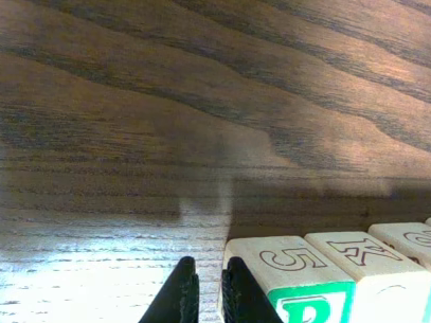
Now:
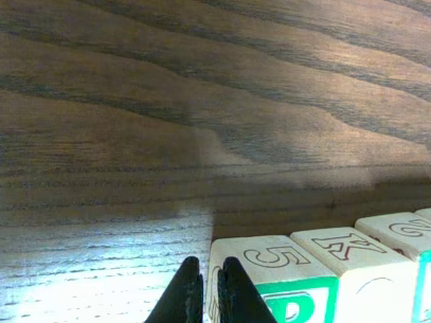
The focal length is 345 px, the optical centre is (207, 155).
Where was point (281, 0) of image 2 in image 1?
[344, 10]
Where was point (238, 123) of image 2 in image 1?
[290, 127]
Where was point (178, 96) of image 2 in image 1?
[237, 96]
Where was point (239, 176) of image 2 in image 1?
[285, 179]
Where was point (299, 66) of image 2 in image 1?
[352, 76]
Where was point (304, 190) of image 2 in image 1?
[342, 197]
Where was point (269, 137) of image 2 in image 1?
[317, 143]
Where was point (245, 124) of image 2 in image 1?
[296, 129]
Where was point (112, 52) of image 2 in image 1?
[181, 47]
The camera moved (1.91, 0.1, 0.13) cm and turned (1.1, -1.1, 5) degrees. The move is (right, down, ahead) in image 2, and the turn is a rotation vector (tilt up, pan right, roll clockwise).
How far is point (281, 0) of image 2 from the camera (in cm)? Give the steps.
In image 1: (344, 10)
Lens distortion: small
With the camera's turn undone = (344, 10) rotated by (-1.1, 1.1, -5) degrees = (338, 5)
Disparity in x = 338 - 281 = 57 px
Pixels from centre = 338 - 207 = 131 px
Depth = (focal length * move right - pixels from centre * move ahead) / disparity = (345 * 1.91 - 131 * 0.13) / 57 = (658.95 - 17.03) / 57 = 641.92 / 57 = 11.3 cm
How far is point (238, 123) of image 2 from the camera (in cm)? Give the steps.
In image 1: (290, 127)
Lens distortion: small
With the camera's turn undone = (290, 127) rotated by (-1.1, 1.1, -5) degrees = (294, 126)
Disparity in x = 294 - 238 = 56 px
Pixels from centre = 294 - 207 = 87 px
Depth = (focal length * move right - pixels from centre * move ahead) / disparity = (345 * 1.91 - 87 * 0.13) / 56 = (658.95 - 11.31) / 56 = 647.64 / 56 = 11.6 cm
